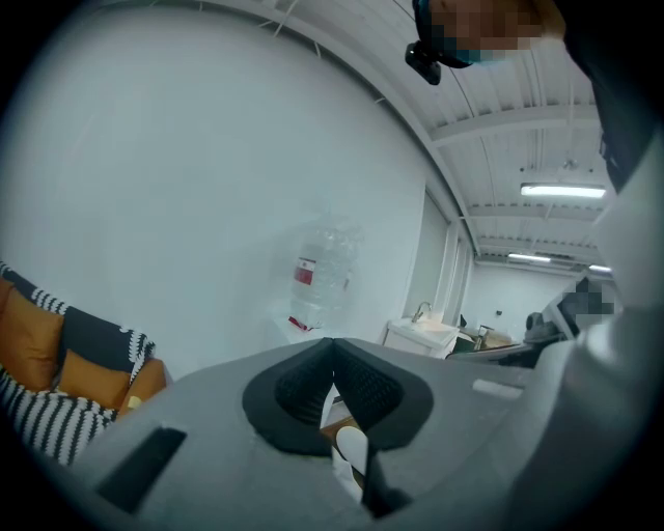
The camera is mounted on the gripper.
how much deeper in the frame is point <426, 292> than point <381, 281>
Answer in a sentence.
The distance from the camera to point <426, 292> exceeds that to point <381, 281> by 1.03 metres.
Would you say point <440, 307> sits under 1.5 metres away from the camera? Write 1 for yes and 0 for no.
0
Let me know the depth of point <471, 240>. Answer in a sentence.
In camera coordinates, point <471, 240> has a depth of 3.60 metres.
i need the depth for point <403, 224>
Answer in a sentence.
Along the camera's viewing axis, point <403, 224> is 1.35 metres out.
Taking 2.6 metres as the threshold, is point <379, 292> beyond it from the camera? Write 1 for yes and 0 for no.
0
How far from point <403, 224> is point <381, 281>? Answer in a sentence.
A straight line from point <381, 281> to point <403, 224> would be 0.58 metres long.
